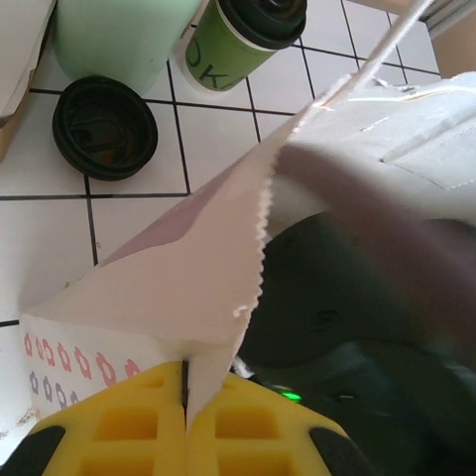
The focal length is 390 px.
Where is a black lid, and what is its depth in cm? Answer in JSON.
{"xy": [105, 126], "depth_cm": 34.8}
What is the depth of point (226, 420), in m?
0.071
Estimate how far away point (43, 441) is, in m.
0.060
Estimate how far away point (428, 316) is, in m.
0.083
